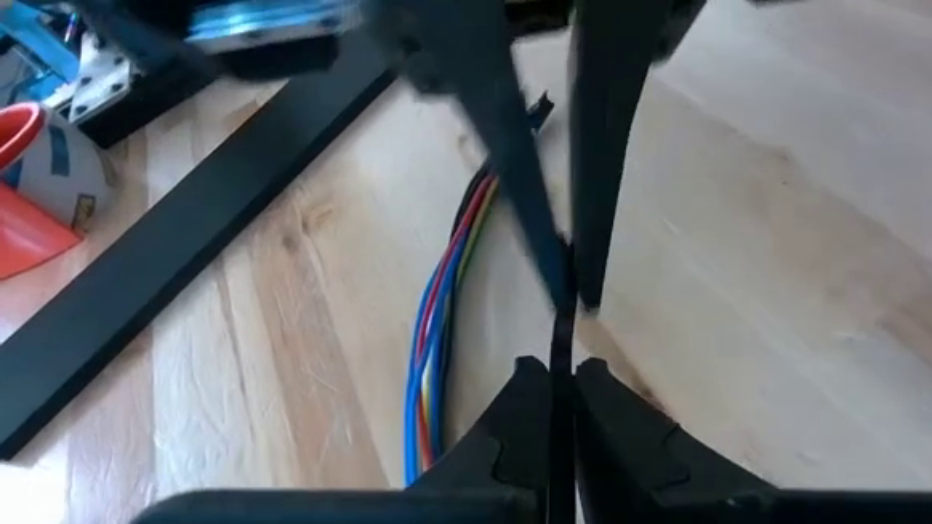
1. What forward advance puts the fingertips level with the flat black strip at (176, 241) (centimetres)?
About 15.9 cm along the axis.
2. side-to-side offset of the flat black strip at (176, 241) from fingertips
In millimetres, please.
Around 184 mm to the left.
